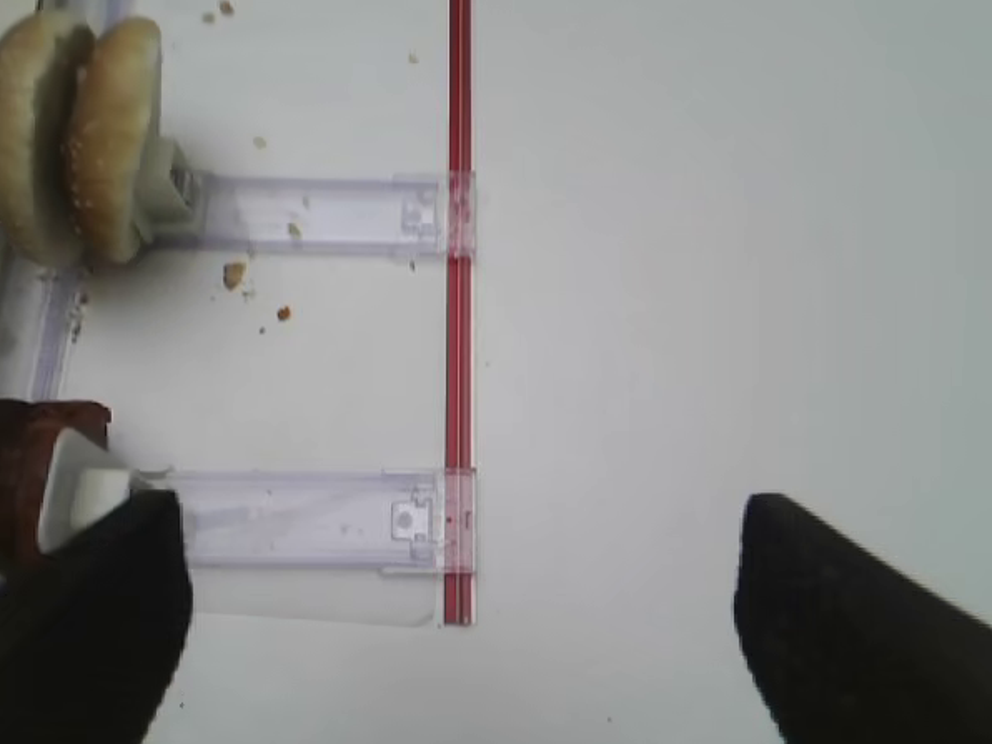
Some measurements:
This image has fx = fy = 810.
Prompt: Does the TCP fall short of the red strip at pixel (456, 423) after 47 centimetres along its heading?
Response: no

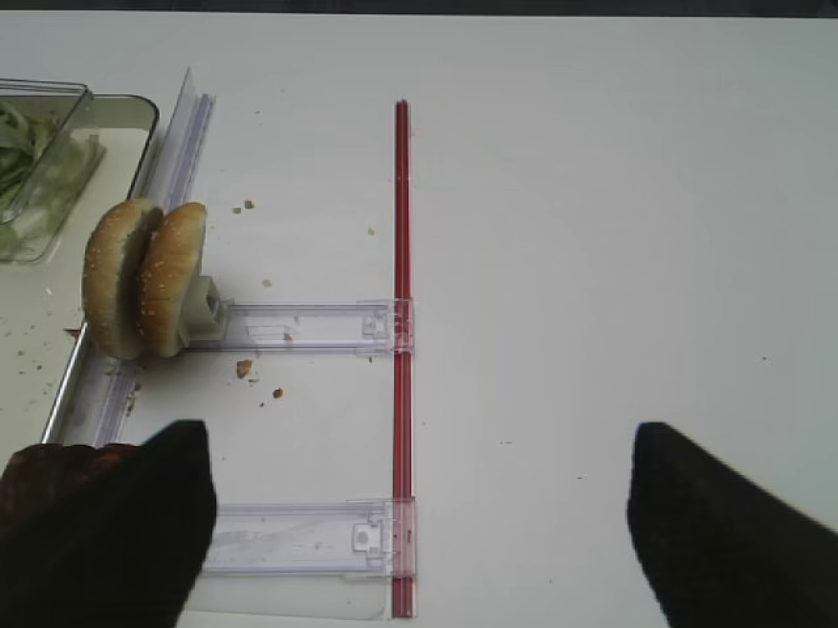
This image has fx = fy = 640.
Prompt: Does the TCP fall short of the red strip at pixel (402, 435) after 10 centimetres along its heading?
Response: yes

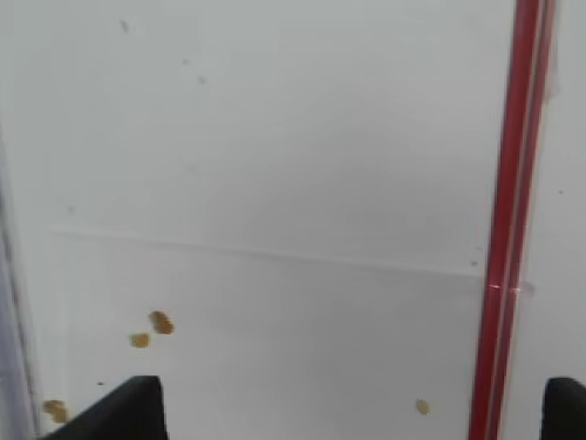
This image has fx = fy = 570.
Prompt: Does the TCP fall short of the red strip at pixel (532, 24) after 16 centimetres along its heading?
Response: no

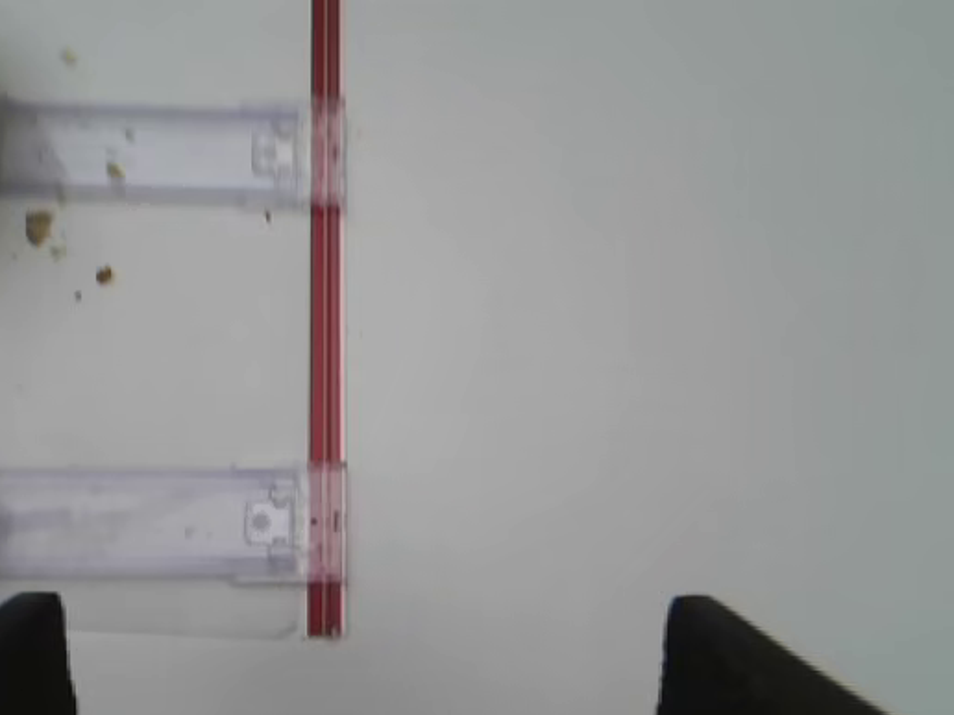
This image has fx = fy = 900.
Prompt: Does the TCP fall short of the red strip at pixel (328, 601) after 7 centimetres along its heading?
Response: yes

